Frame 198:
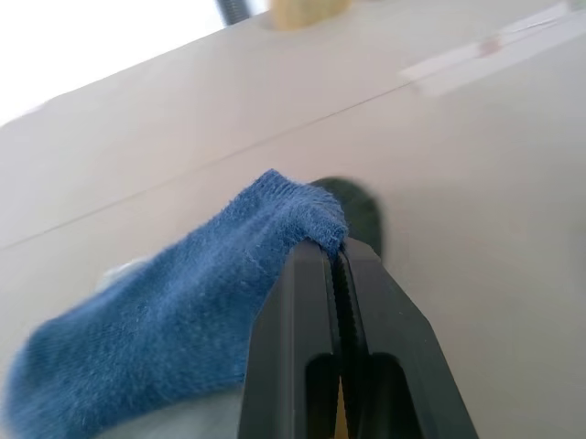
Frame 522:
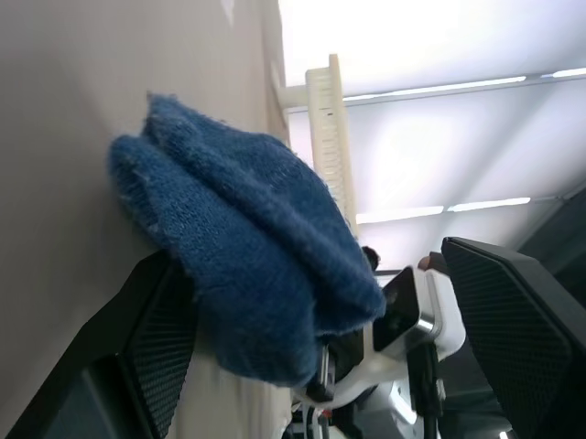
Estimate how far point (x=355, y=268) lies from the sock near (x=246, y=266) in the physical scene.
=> About 2.8 centimeters.
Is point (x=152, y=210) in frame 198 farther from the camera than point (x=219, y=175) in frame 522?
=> Yep.
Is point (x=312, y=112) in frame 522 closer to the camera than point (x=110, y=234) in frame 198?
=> Nope.
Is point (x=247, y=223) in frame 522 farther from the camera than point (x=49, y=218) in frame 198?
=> Nope.
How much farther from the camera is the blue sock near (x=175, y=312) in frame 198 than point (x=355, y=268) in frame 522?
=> 3.6 centimeters.
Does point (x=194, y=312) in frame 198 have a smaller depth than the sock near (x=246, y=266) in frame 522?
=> Nope.
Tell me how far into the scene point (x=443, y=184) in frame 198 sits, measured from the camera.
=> About 20.0 centimeters.
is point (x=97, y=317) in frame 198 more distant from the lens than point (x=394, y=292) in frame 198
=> Yep.
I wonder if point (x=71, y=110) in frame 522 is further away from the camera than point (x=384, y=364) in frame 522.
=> Nope.
